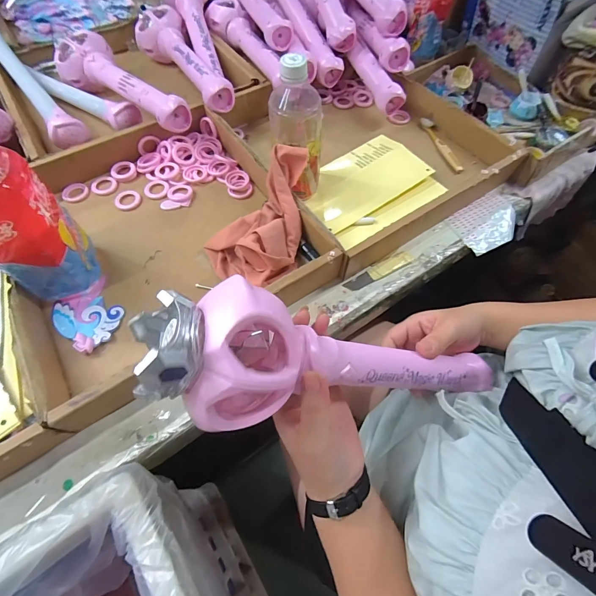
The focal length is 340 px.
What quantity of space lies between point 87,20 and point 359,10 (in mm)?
595

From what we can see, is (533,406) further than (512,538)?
Yes

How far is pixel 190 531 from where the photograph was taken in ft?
1.15

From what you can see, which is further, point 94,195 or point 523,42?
point 523,42

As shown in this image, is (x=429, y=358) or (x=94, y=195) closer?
(x=429, y=358)

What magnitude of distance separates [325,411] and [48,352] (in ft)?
1.06

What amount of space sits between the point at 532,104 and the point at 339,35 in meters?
0.36

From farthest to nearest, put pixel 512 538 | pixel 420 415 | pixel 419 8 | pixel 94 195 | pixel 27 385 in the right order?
1. pixel 419 8
2. pixel 94 195
3. pixel 420 415
4. pixel 27 385
5. pixel 512 538

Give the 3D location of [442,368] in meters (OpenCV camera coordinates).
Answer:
(0.146, 0.070, 0.345)

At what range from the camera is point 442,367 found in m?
0.35

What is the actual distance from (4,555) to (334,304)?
1.247 ft

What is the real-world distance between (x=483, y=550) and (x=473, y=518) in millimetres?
18

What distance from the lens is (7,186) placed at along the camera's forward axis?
30.2 cm

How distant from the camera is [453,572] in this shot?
0.21 m

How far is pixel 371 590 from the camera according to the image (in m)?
0.27

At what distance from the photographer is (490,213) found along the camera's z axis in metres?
0.50

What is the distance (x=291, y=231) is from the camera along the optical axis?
0.44 meters

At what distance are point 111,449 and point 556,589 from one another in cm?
35.2

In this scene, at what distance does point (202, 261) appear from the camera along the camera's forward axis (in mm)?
454

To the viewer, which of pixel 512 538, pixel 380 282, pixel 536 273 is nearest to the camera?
pixel 512 538

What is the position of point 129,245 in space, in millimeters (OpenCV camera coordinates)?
(-234, -74, 463)

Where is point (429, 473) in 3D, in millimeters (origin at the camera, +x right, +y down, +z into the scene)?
(103, 137, 272)

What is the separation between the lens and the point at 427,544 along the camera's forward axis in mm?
235
